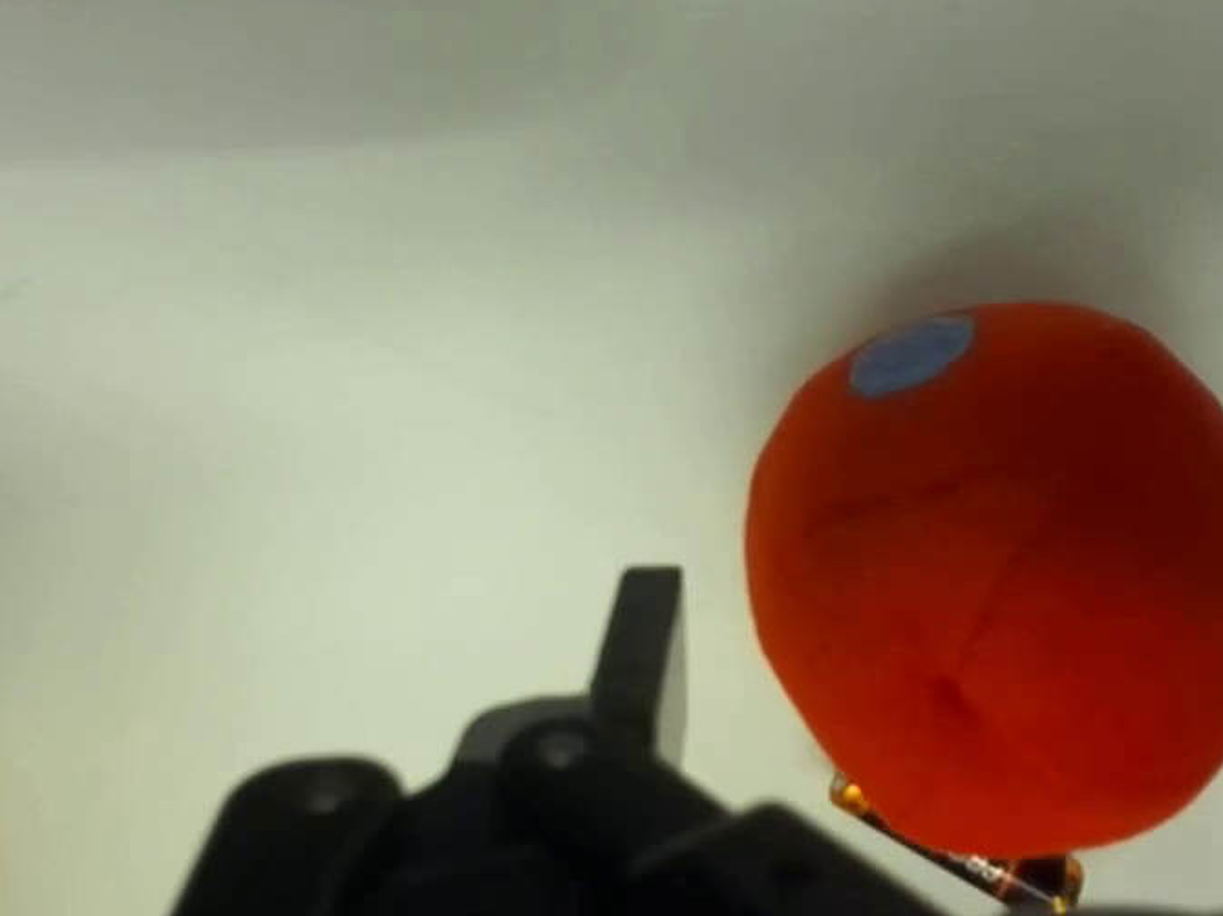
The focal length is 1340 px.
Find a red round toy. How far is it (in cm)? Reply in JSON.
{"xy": [1011, 584], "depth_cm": 16.7}
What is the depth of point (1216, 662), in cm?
17.1
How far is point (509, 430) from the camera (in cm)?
24.6
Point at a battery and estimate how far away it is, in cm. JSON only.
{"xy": [1046, 884], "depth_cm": 25.2}
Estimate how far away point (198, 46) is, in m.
0.227
